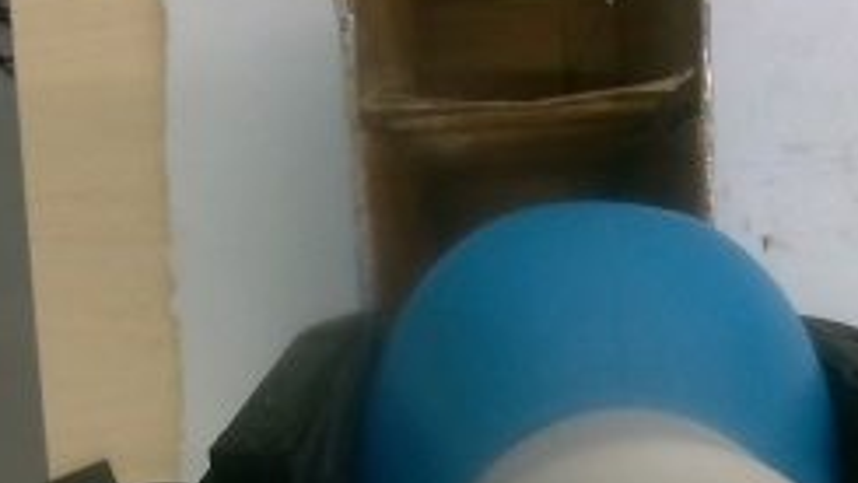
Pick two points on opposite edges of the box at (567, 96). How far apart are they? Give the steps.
Real span ≈ 10.5 cm
Edges: (350, 101), (704, 93)
Span in the image = √((704 − 350)² + (101 − 93)²) = 354 px
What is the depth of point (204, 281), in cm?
39.6
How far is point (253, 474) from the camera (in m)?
0.073
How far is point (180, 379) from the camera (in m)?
0.406
